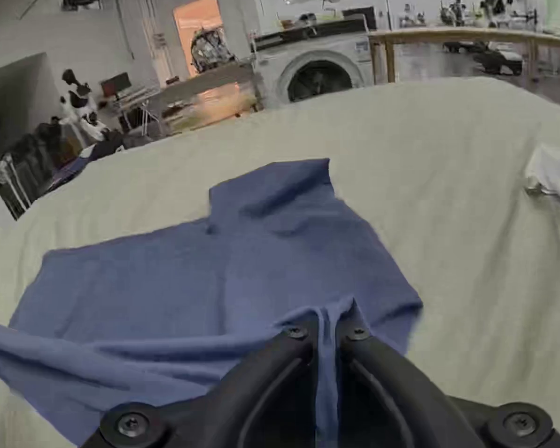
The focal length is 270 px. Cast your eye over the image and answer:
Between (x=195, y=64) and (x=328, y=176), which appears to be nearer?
(x=328, y=176)

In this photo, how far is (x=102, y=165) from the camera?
93.9cm

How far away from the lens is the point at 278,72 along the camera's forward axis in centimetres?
123.9

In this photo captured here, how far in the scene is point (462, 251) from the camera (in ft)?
0.729

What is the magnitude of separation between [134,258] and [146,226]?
0.274 feet

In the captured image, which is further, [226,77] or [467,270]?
[226,77]

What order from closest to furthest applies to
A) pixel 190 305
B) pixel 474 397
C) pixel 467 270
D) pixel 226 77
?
pixel 474 397
pixel 467 270
pixel 190 305
pixel 226 77

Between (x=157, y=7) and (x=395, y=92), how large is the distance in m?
7.011

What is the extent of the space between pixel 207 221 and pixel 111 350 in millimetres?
221

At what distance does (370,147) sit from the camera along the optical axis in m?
0.437

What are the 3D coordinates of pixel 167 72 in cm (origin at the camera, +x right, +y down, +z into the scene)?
(-279.4, -344.5, 532.9)

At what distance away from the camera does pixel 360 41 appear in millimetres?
1074

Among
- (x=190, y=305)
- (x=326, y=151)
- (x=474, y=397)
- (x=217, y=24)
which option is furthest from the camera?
(x=217, y=24)

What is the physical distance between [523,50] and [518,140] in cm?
447.4

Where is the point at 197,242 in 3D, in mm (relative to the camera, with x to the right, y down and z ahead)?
(-113, 26, 356)

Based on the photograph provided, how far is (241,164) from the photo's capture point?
0.529 metres

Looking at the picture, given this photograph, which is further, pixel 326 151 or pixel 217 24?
pixel 217 24

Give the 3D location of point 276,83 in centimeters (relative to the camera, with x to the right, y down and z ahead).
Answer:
(-4.1, -73.5, 128.3)

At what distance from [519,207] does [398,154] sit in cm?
21.3

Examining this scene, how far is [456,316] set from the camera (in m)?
0.179

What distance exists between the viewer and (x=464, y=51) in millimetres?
4003

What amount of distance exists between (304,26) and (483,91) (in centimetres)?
92.6

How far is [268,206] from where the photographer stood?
0.356m
